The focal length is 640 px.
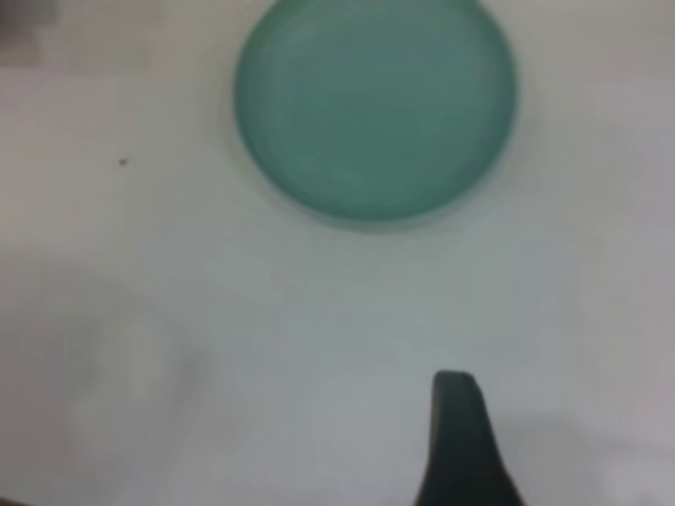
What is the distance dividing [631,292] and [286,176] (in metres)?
0.249

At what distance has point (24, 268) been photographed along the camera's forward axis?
1.541 ft

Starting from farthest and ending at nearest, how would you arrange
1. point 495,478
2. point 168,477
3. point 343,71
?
point 343,71
point 168,477
point 495,478

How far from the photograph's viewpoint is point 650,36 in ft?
1.589

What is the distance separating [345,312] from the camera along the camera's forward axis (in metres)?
0.444

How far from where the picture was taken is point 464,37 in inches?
19.17

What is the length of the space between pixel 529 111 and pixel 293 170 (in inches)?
7.04

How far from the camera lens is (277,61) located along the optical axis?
0.495 metres

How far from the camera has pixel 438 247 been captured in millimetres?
452

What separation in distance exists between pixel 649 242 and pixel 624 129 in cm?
8.6

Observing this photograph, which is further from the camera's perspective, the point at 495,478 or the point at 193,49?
the point at 193,49

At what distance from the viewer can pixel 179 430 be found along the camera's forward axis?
1.413 feet

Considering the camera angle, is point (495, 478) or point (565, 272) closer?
point (495, 478)

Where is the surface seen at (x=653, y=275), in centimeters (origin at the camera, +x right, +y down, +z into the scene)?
(21.5, 1.2, 43.3)

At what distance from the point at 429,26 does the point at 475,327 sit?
0.233 meters

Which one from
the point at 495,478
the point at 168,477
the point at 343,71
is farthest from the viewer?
the point at 343,71

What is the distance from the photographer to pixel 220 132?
19.24 inches

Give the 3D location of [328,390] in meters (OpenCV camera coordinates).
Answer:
(-0.002, 0.089, 0.430)

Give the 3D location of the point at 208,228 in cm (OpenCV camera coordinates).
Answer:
(-9.0, -2.2, 46.8)

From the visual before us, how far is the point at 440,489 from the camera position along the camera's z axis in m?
0.086

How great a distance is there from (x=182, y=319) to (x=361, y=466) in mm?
158

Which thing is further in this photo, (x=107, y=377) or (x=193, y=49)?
(x=193, y=49)

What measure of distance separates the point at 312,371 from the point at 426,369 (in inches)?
3.01
